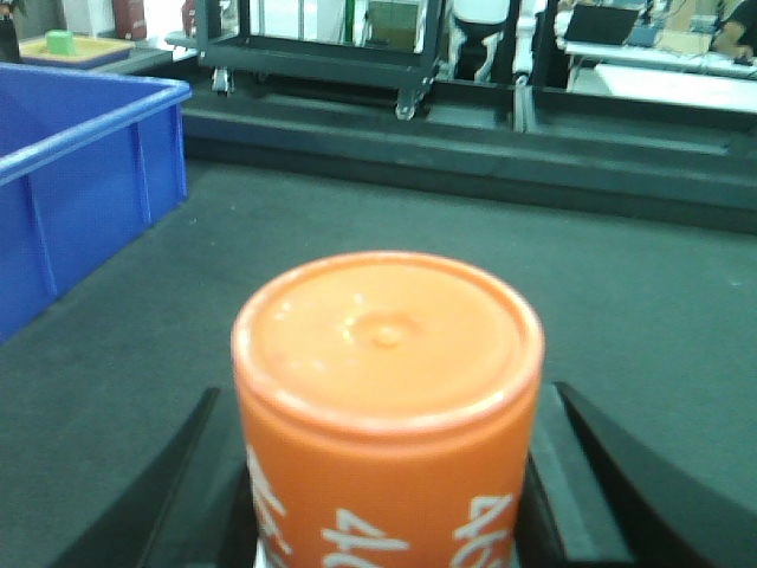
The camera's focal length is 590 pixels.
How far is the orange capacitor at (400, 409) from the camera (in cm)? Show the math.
Real size ≈ 4.2 cm
Endpoints: (240, 409), (535, 409)
Size in pixels = 535 − 240 = 295 px
Distance from the camera = focal length × real size ÷ size in pixels = 590 × 4.2 ÷ 295 = 8.4 cm
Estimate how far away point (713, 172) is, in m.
1.038
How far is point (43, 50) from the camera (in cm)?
171.0
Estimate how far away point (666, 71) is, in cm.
262.0
